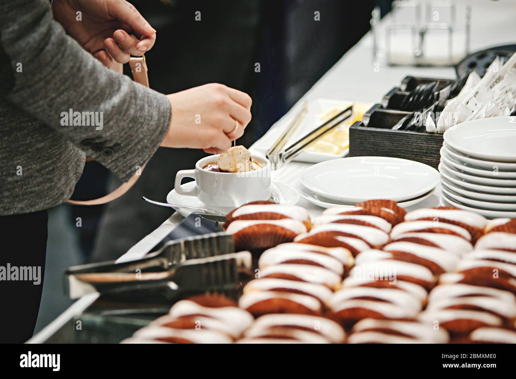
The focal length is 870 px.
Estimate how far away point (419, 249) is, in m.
0.855
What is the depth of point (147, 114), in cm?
88.4
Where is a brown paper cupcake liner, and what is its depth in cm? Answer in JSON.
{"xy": [279, 308], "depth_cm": 79.8}
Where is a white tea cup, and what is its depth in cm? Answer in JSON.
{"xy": [226, 185], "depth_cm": 103.3}
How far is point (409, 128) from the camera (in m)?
1.212
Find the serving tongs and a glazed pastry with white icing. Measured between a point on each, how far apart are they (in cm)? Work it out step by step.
Serving tongs: at (165, 269), depth ≈ 86.0 cm
Glazed pastry with white icing: at (397, 332), depth ≈ 76.2 cm
Difference across the image ≈ 21.8 cm
Depth difference = 86.0 - 76.2 = 9.8 cm
Total distance = sqrt(difference across the image^2 + depth difference^2) = sqrt(21.8^2 + 9.8^2) = 23.9 cm
